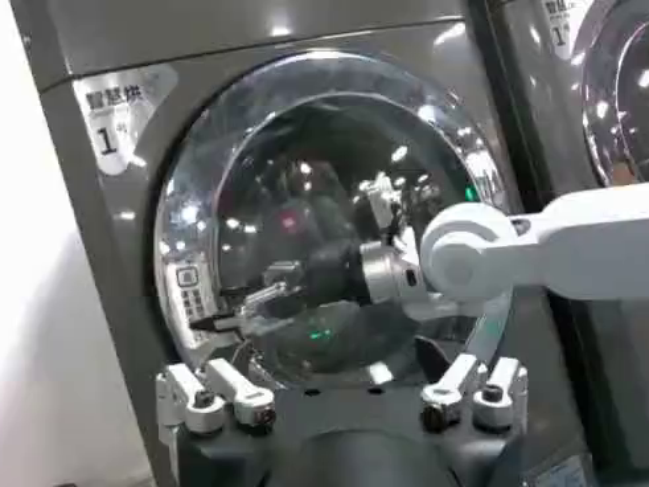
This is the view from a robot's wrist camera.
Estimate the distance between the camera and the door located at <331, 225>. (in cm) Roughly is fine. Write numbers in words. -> sixty-three centimetres
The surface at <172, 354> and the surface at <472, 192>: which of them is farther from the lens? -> the surface at <472, 192>
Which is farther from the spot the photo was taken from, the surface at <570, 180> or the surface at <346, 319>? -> the surface at <570, 180>
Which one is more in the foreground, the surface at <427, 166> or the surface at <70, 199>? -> the surface at <70, 199>
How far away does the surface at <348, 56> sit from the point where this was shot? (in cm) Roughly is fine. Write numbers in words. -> sixty-three centimetres
